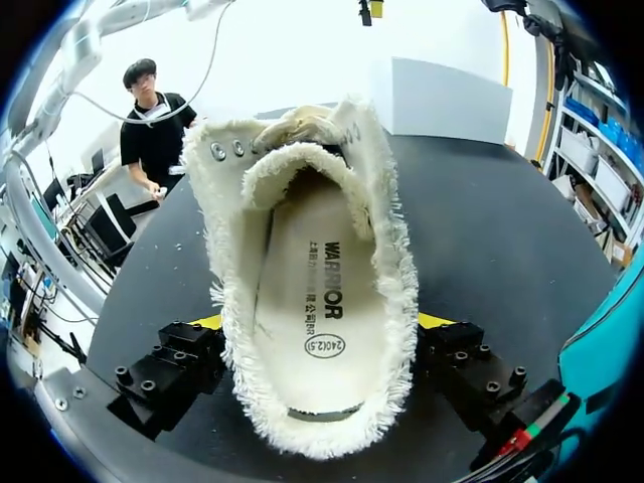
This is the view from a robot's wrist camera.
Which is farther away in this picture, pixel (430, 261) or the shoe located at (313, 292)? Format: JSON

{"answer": "pixel (430, 261)"}

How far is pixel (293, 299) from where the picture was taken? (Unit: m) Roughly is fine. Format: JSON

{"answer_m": 0.10}

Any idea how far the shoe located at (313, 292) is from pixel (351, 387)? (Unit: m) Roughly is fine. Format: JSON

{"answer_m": 0.05}

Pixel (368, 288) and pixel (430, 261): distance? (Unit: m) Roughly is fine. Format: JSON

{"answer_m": 0.07}

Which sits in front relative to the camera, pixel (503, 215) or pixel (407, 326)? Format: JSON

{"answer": "pixel (407, 326)"}

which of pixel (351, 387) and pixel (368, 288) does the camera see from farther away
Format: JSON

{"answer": "pixel (368, 288)"}

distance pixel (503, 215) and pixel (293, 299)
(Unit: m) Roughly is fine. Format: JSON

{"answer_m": 0.22}

